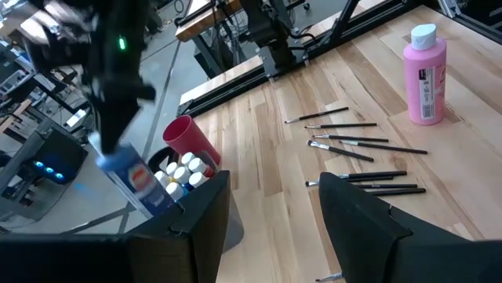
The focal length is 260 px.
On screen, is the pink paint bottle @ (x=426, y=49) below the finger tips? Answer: No.
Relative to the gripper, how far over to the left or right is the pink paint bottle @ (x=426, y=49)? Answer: It comes to 21.9 cm right.
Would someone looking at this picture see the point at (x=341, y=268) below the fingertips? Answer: Yes.
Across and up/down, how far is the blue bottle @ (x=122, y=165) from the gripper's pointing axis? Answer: It's 17.6 cm left and 8.0 cm down.
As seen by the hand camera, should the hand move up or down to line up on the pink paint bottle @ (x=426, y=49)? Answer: Up, in the image.
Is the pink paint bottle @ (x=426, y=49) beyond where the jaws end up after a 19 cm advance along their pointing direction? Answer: Yes.
